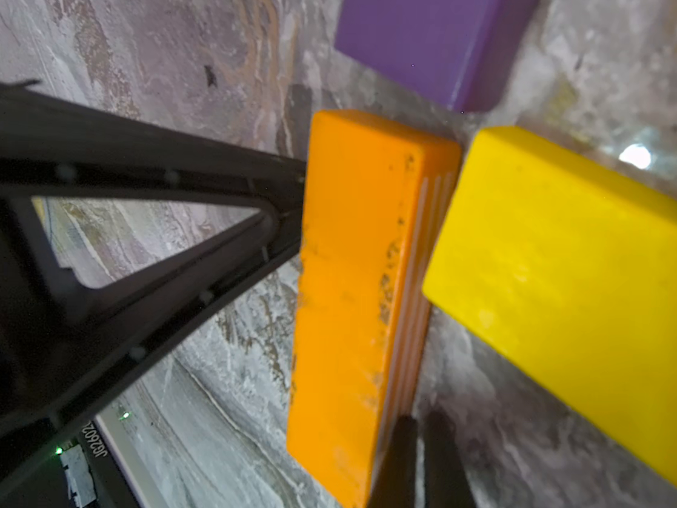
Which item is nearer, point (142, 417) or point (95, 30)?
point (95, 30)

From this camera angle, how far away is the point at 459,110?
5.9cm

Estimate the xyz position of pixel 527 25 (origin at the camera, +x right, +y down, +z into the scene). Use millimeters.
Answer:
(31, -35, 60)

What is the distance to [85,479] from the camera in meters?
0.309

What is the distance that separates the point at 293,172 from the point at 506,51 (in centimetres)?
5.1

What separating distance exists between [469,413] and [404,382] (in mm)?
16

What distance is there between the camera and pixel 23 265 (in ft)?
0.304

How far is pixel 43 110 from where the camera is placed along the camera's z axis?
0.079 meters

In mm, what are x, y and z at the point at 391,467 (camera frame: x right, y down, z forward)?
(11, 38, 82)

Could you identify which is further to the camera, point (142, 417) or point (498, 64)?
point (142, 417)

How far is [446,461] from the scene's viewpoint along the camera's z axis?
0.261ft

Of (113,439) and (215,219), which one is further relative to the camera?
(113,439)

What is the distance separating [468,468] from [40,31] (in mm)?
262

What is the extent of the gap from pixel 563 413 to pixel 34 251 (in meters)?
0.108

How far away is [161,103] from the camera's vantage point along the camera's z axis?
0.509 ft

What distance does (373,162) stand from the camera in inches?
2.92

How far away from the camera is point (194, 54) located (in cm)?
13.3

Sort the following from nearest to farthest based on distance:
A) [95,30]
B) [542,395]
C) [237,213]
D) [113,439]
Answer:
[542,395]
[237,213]
[95,30]
[113,439]

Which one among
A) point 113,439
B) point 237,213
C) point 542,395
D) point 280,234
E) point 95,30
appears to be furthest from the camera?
point 113,439

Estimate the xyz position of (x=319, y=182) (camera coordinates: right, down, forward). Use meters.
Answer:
(-0.003, -0.014, 0.086)

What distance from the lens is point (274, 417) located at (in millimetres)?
153

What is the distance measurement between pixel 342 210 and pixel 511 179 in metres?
0.037
